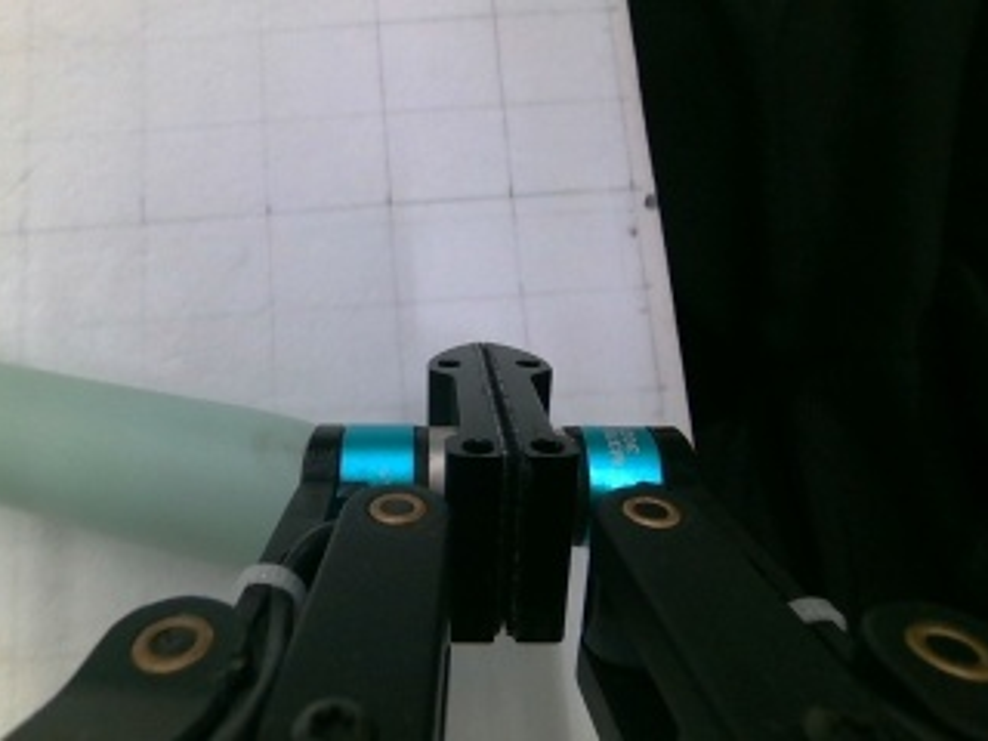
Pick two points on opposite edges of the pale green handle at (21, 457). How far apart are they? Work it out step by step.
Actual span ≈ 2.4 cm
Opposite edges: (12, 506), (39, 372)
Apparent span = sqrt((39 - 12)^2 + (506 - 372)^2) = 137 px
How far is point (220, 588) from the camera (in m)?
0.106
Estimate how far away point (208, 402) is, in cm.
12.3
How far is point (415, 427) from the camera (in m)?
0.079
